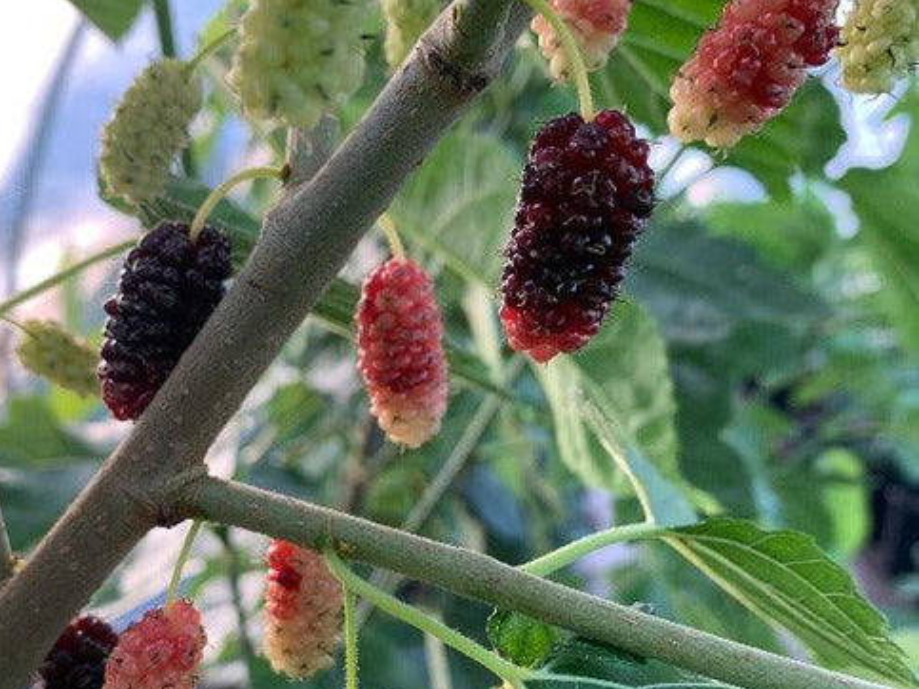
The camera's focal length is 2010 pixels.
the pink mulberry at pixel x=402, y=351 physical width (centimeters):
1.0
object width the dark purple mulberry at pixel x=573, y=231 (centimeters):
1.3
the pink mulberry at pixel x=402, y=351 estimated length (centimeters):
2.4
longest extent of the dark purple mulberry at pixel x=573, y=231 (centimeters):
2.8
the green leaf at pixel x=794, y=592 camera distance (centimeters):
25.8
